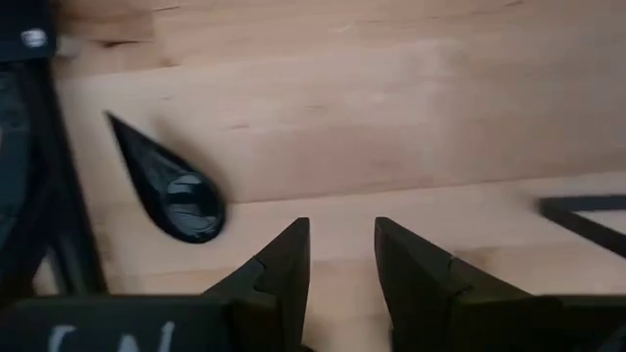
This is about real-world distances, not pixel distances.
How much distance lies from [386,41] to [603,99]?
0.138 metres

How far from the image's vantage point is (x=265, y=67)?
197mm

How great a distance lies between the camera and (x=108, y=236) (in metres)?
0.225

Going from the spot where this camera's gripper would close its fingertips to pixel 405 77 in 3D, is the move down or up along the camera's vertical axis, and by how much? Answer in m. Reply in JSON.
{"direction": "up", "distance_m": 0.082}

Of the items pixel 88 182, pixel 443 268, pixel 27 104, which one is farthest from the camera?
pixel 88 182

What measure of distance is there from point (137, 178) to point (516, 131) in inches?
9.56

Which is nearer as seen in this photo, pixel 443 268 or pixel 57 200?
pixel 443 268

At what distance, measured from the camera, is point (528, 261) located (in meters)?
0.219

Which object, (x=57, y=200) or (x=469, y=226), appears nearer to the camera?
(x=57, y=200)

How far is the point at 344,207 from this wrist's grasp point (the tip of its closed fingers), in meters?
0.106

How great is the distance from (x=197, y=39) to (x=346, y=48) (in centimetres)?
9.3

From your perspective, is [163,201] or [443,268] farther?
[163,201]

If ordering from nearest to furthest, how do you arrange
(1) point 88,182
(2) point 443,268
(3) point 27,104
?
(2) point 443,268, (3) point 27,104, (1) point 88,182

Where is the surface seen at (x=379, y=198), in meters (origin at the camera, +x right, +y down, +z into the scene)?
(0.043, 0.013, 0.213)

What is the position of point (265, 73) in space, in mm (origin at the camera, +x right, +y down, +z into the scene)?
(-31, -66, 198)

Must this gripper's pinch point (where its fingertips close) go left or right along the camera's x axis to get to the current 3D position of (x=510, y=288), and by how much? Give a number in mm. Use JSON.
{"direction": "right", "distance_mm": 28}

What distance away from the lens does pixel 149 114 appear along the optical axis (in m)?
0.206

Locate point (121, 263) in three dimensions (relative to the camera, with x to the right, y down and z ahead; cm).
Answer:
(-14.1, 6.2, 22.9)

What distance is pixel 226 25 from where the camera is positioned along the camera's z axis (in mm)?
193

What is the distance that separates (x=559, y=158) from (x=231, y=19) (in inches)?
8.89

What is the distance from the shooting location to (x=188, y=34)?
19.4cm

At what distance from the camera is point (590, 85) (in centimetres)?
19.2

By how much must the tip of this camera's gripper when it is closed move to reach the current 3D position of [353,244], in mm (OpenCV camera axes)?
(16, 27, 112)

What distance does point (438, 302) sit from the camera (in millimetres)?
63

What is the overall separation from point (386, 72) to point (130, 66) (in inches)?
6.37

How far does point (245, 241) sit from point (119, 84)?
0.131m

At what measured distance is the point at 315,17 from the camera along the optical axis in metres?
0.190
